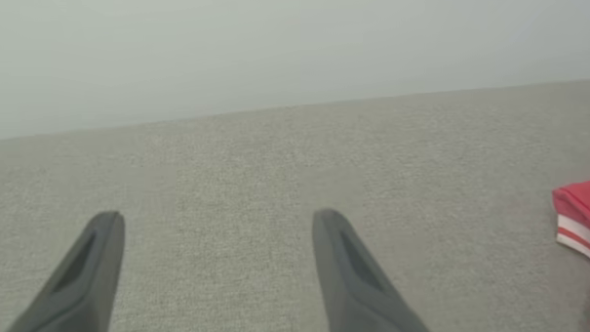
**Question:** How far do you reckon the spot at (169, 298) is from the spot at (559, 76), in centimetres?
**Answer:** about 65.3 cm

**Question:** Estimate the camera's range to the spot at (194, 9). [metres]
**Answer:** about 0.578 m

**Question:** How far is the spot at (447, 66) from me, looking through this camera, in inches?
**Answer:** about 26.3 in

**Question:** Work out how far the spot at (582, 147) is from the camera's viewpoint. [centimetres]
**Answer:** about 37.0 cm

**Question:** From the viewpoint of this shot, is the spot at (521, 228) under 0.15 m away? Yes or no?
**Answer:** no

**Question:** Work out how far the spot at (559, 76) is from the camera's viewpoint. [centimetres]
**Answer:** about 70.0 cm

